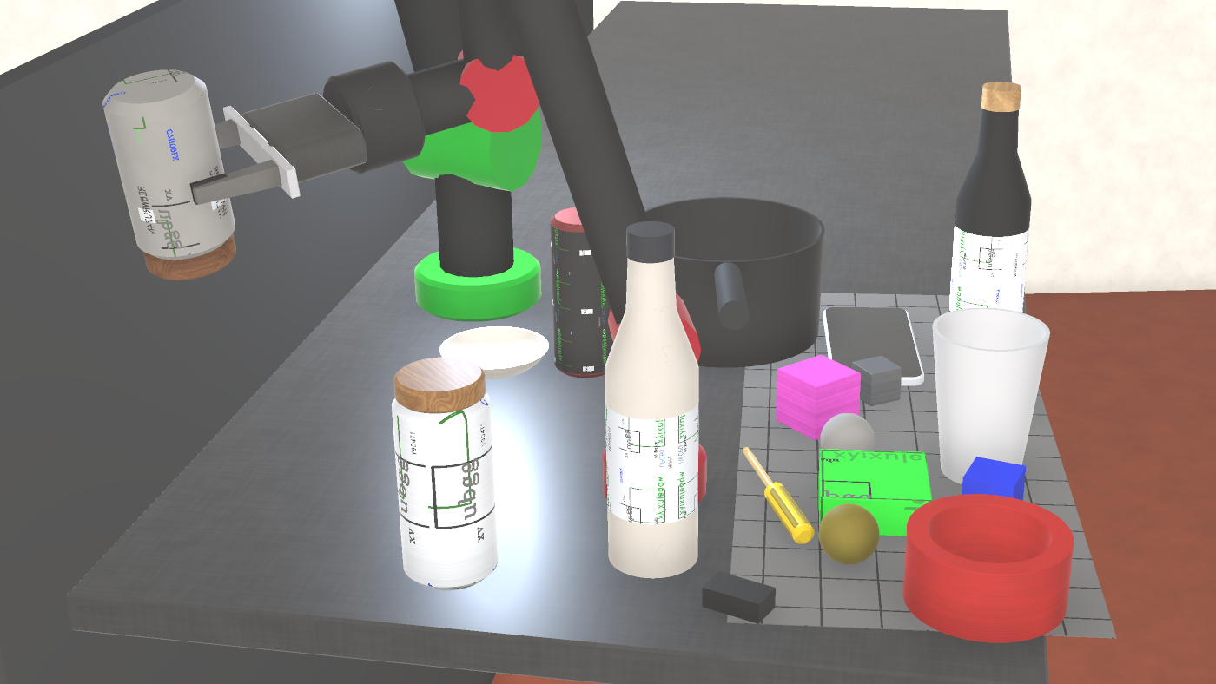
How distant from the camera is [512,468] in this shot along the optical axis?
50.03 inches

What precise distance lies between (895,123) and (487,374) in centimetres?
89.4

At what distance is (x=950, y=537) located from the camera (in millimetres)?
1112

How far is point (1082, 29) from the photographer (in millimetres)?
3576

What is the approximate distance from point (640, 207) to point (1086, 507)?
196.2cm

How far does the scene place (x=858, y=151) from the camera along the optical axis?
200.4 centimetres

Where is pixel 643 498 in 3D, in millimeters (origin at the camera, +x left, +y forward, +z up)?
(-23, 1099, -101)

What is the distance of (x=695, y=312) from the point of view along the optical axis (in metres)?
1.417

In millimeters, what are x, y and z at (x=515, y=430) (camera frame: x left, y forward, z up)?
(72, 1329, -69)

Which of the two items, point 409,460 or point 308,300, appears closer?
point 409,460

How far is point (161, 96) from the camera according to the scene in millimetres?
1051

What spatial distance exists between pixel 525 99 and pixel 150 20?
1.054ft

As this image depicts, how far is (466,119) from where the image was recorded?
117.1 centimetres

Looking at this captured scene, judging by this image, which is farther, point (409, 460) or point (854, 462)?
point (854, 462)

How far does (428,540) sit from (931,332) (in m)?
0.582

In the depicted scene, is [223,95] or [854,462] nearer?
[854,462]

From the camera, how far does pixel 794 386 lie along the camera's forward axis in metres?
1.307
